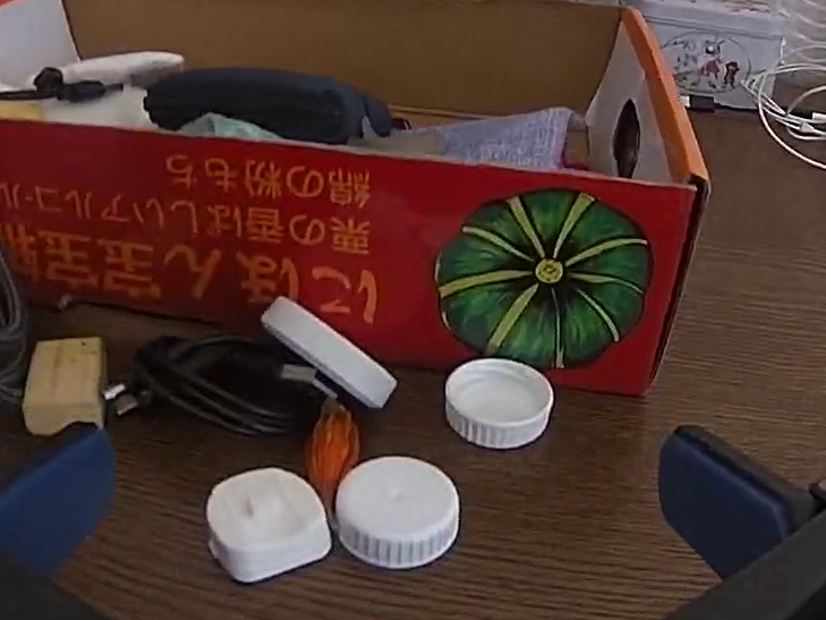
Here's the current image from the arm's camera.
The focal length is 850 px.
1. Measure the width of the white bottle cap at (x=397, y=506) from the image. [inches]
1.2 inches.
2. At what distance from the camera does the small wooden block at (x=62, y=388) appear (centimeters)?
22.0 centimeters.
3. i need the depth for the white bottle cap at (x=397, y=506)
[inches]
7.6 inches.
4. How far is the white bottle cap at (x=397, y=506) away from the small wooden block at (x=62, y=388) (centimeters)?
9.9 centimeters.
